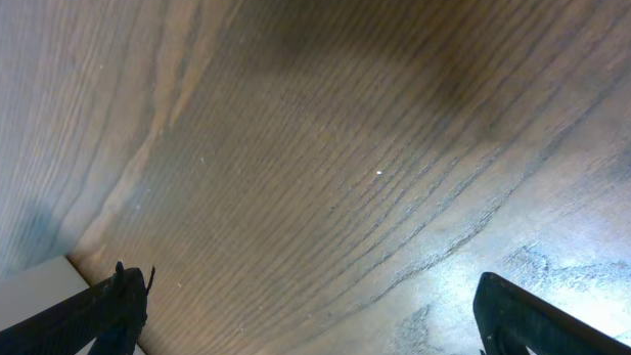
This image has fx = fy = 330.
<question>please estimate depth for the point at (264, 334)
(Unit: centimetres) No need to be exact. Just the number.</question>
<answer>23</answer>
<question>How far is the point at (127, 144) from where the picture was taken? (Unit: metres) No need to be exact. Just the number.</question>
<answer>0.24</answer>
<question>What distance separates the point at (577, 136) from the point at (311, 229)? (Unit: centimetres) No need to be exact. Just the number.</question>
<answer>13</answer>
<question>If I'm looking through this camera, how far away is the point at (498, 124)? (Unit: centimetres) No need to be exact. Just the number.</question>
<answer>14</answer>
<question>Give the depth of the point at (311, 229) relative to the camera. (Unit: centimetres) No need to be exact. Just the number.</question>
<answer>19</answer>
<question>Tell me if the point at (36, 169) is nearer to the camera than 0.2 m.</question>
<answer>No</answer>
